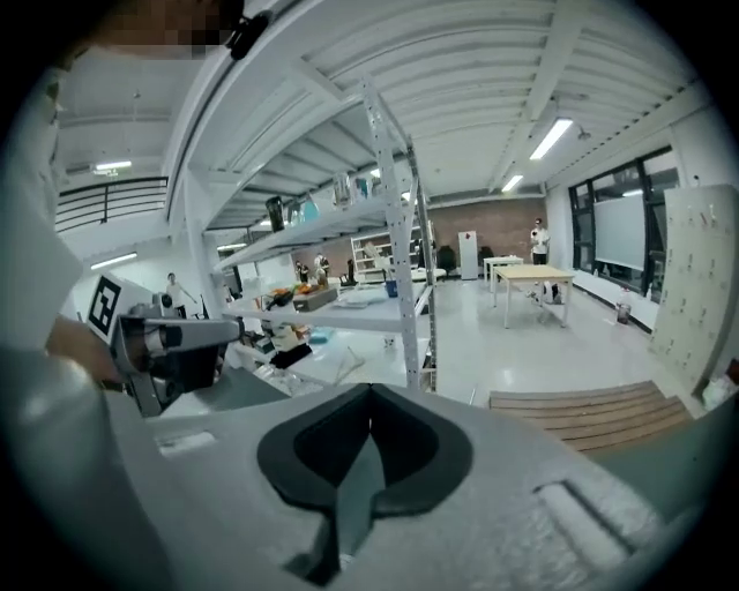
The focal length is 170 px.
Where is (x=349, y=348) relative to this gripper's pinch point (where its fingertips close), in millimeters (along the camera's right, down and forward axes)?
(-156, 321, 1144)

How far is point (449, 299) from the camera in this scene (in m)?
3.656

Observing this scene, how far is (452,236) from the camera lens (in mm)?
5153

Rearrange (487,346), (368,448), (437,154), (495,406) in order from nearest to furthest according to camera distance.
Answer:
(368,448), (495,406), (487,346), (437,154)

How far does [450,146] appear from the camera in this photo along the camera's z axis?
216.6cm

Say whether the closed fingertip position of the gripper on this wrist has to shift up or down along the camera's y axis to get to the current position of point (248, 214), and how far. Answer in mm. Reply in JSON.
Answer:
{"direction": "up", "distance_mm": 814}

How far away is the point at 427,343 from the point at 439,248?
198.09 inches

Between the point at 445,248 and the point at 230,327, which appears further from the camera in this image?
the point at 445,248

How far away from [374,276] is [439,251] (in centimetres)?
234.0

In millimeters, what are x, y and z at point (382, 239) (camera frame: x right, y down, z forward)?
(394, -2007, 5864)

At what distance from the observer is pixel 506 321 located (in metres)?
2.089

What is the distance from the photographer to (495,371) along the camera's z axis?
145.7 cm

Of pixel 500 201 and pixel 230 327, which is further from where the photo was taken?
pixel 500 201

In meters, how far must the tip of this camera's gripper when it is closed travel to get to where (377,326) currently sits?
0.536

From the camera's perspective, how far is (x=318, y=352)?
126.3 centimetres

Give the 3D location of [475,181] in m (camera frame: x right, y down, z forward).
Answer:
(2.727, -3.045, 3.700)

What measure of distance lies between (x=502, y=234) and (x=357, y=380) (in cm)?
591.3

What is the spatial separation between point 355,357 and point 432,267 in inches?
30.47

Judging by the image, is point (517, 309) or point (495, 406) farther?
point (517, 309)

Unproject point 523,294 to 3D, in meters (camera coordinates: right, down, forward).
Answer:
(3.347, -0.054, 3.125)

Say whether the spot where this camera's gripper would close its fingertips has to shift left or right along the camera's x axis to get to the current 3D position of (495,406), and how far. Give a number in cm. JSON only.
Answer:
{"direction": "right", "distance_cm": 93.2}

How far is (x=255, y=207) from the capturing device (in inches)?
48.21

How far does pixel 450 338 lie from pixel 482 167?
367.4 centimetres

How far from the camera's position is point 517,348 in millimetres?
1671

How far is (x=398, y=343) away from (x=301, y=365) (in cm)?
70.1

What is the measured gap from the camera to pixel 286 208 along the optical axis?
1.450 metres

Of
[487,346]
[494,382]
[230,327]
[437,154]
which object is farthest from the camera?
[437,154]
